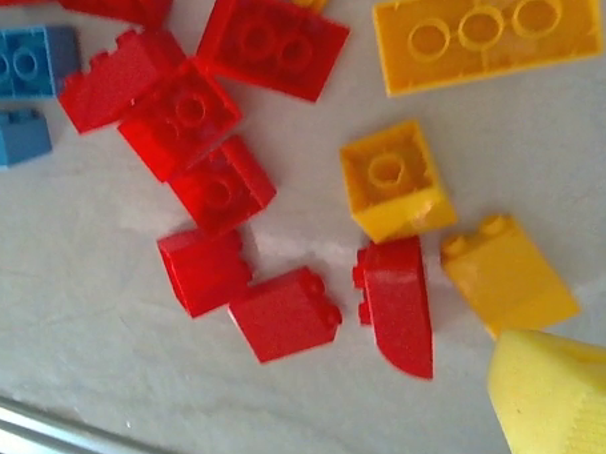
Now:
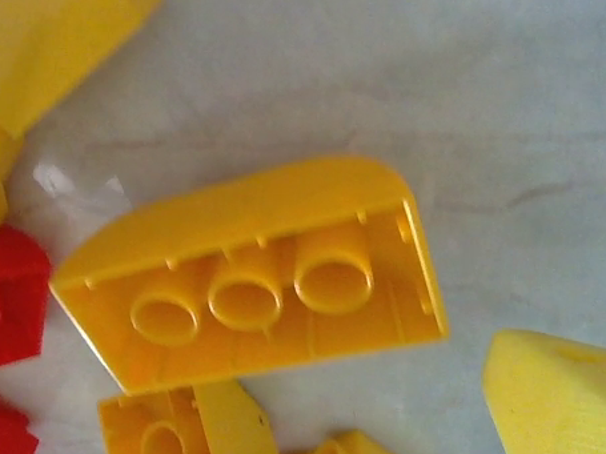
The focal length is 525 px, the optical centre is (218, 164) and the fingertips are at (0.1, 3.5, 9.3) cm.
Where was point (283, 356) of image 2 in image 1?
[494, 69]
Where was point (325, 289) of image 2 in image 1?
[530, 21]
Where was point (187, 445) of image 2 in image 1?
[406, 160]
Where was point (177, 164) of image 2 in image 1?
out of view
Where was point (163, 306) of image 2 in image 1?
[430, 30]
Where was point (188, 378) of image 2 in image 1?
[431, 85]
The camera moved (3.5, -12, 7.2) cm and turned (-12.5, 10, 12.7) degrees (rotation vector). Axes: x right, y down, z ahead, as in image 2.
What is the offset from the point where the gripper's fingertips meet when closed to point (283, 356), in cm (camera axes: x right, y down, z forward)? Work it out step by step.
Match in image 1: (494, 69)
Lens distortion: small
With the camera's turn undone = (494, 69) rotated by (12.5, -10, -12.7) degrees = (363, -95)
Shift in y = -95 − 356 = -451 px
Pixels from centre = -95 − 164 = -259 px
Depth = (focal length × move down − pixels from centre × move ahead) ÷ shift = (525 × (-12) − (-259) × 7.2) ÷ (-451) = (-6300 − (-1864.8)) ÷ (-451) = -4435.2 ÷ (-451) = 9.8 cm
Right of the camera = (x − centre x) × depth ÷ focal length = (283 − 218) × 9.8 ÷ 525 = 1.2 cm
Down from the camera = (y − centre y) × depth ÷ focal length = (356 − 164) × 9.8 ÷ 525 = 3.6 cm
Offset = (right, down, depth) − fingertips = (1.2, 3.6, 9.8) − (0.1, 3.5, 9.3) = (1.1, 0.1, 0.5) cm
Would the fingertips close on that exact spot? yes
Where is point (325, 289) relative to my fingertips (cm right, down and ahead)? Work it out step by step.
Match in image 1: (530, 21)
Lens distortion: small
With the camera's turn undone = (530, 21) rotated by (12.5, -10, -12.7) degrees = (390, -152)
Shift in y = -152 − 289 = -441 px
Pixels from centre = -152 − 164 = -316 px
Depth = (focal length × move down − pixels from centre × move ahead) ÷ shift = (525 × (-12) − (-316) × 7.2) ÷ (-441) = (-6300 − (-2275.2)) ÷ (-441) = -4024.8 ÷ (-441) = 9.1 cm
Right of the camera = (x − centre x) × depth ÷ focal length = (325 − 218) × 9.1 ÷ 525 = 1.9 cm
Down from the camera = (y − centre y) × depth ÷ focal length = (289 − 164) × 9.1 ÷ 525 = 2.2 cm
Offset = (right, down, depth) − fingertips = (1.9, 2.2, 9.1) − (0.1, 3.5, 9.3) = (1.8, -1.3, -0.2) cm
Would the fingertips close on that exact spot? maybe
